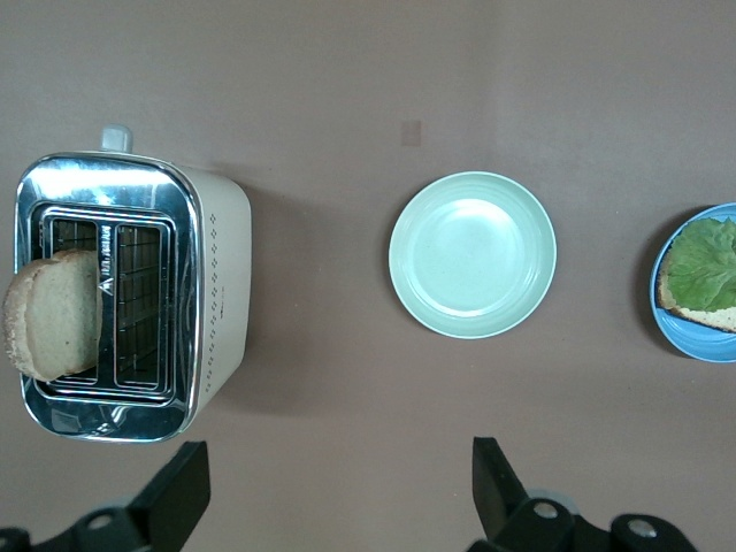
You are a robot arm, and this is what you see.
estimated depth of the point at [330, 125]: 52.4 centimetres
estimated depth of the point at [602, 236]: 54.9 centimetres
estimated depth of the point at [668, 240]: 52.8 centimetres
estimated depth of the point at [615, 270]: 55.6 centimetres
estimated depth of the point at [443, 347]: 56.7 centimetres
estimated depth of the point at [331, 137]: 52.6 centimetres
